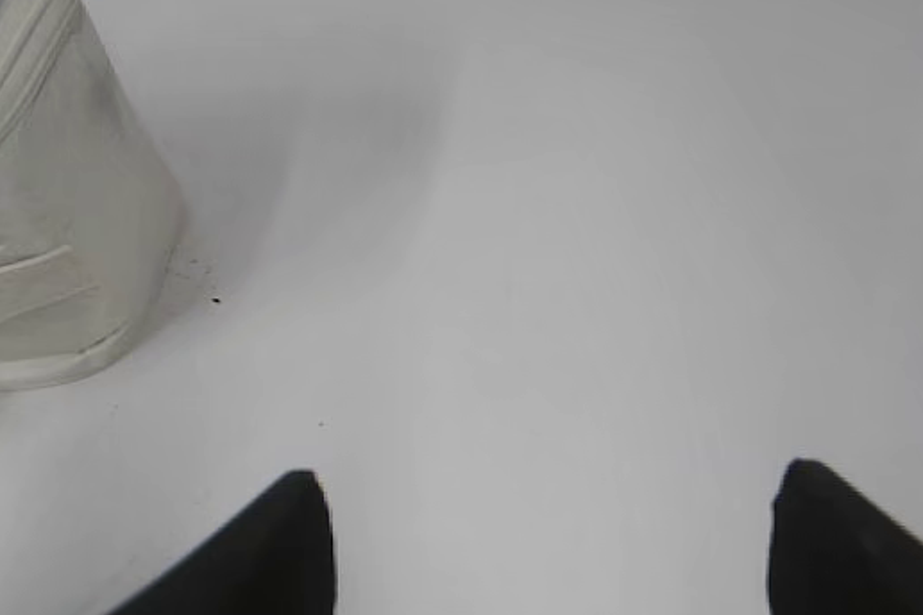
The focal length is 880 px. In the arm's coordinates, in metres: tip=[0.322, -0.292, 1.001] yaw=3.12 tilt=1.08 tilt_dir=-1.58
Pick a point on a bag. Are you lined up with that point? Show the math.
Bag: at (70, 227)
Going straight down, the gripper lands: below the image
Gap right in the image ≈ -0.183 m
Gap up in the image ≈ 0.194 m
Image right, in the arm's axes = (cos(yaw), sin(yaw)) = (cos(3.12), sin(3.12)) = (-1.000, 0.022)
Image up, in the arm's axes = (-sin(yaw), cos(yaw)) = (-0.022, -1.000)
Move = gap right × image right + gap up × image up = -0.183 × (-1.000, 0.022) + 0.194 × (-0.022, -1.000) = (0.179, -0.198) m
New position = tip + move = (0.322, -0.292) + (0.179, -0.198) = (0.501, -0.490) m
Length of the move = √(0.179² + (-0.198)²) = 0.267 m
Lined up (within 0.02 m)? 0.267 ≥ 0.02, so no
